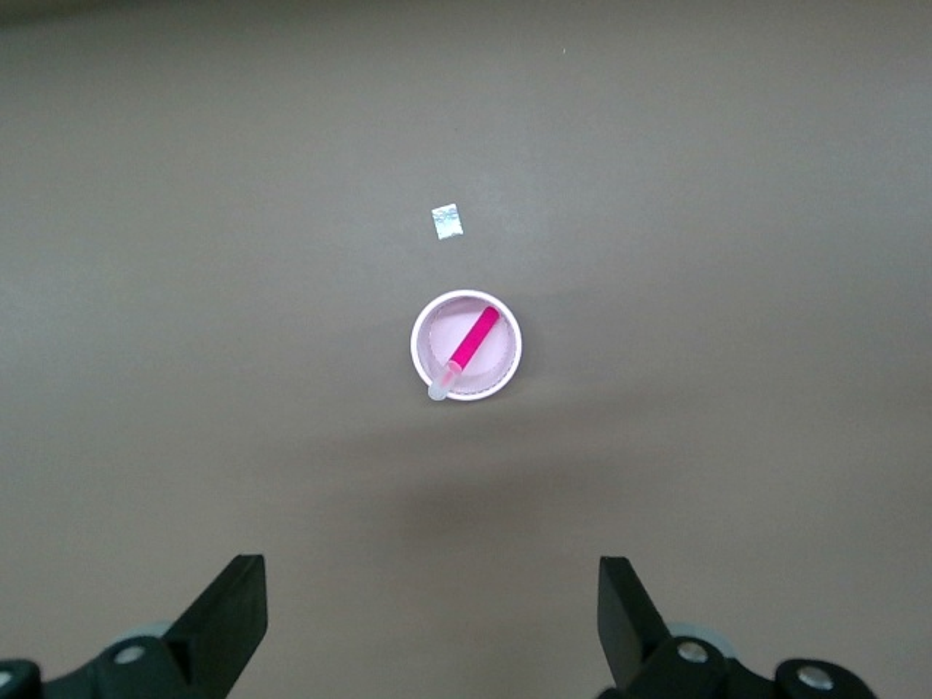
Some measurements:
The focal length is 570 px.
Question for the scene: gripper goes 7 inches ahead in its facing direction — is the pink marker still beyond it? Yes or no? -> Yes.
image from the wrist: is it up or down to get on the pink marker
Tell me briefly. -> Up, in the image.
